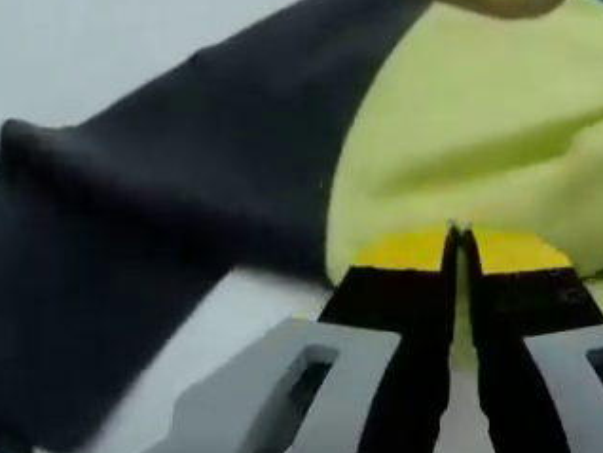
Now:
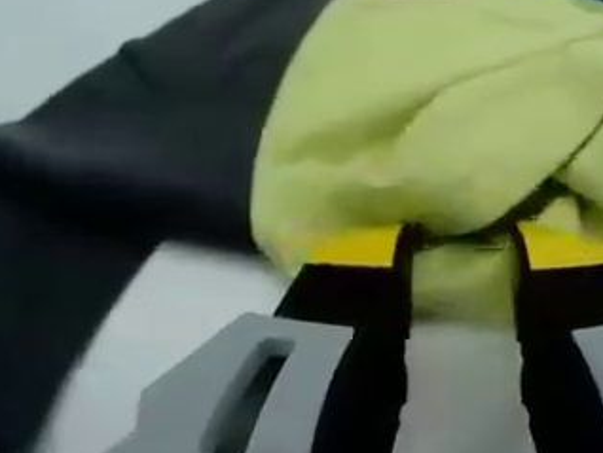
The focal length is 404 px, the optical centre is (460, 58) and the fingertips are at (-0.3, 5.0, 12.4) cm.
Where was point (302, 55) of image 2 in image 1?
[382, 82]
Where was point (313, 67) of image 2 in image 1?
[394, 96]
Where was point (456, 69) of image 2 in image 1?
[539, 109]
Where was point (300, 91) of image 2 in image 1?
[380, 122]
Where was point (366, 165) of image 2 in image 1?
[445, 208]
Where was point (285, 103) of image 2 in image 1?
[363, 133]
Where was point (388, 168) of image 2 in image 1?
[467, 213]
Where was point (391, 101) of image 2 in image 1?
[473, 141]
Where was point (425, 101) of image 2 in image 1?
[507, 143]
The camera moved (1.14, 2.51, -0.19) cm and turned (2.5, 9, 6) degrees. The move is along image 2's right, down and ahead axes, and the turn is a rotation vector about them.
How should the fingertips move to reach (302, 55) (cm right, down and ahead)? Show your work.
In image 1: (382, 82)
Lens distortion: small
Without the rotation = (382, 82) rotated by (-2.5, -9, -6) degrees = (317, 113)
Shift in y = 113 − 55 = 58 px
Pixels from centre = 113 − 58 = 55 px
Depth = (focal length × move down − pixels from centre × move ahead) ÷ shift = (404 × 2.51 − 55 × (-0.19)) ÷ 58 = (1014.04 − (-10.45)) ÷ 58 = 1024.49 ÷ 58 = 17.7 cm
Right of the camera ≈ -7.3 cm
Down from the camera ≈ -0.1 cm
Offset = (right, down, depth) − fingertips = (-7.3, -0.1, 17.7) − (-0.3, 5.0, 12.4) = (-7.0, -5.1, 5.3) cm
Would closing now pinch that exact spot? no
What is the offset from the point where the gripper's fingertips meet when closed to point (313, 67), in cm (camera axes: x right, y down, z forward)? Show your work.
In image 1: (394, 96)
Lens distortion: small
Without the rotation = (394, 96) rotated by (-2.5, -9, -6) degrees = (332, 126)
Shift in y = 126 − 67 = 59 px
Pixels from centre = 126 − 58 = 68 px
Depth = (focal length × move down − pixels from centre × move ahead) ÷ shift = (404 × 2.51 − 68 × (-0.19)) ÷ 59 = (1014.04 − (-12.92)) ÷ 59 = 1026.96 ÷ 59 = 17.4 cm
Right of the camera ≈ -6.6 cm
Down from the camera ≈ 0.4 cm
Offset = (right, down, depth) − fingertips = (-6.6, 0.4, 17.4) − (-0.3, 5.0, 12.4) = (-6.3, -4.6, 5.0) cm
Would closing now pinch that exact spot? no
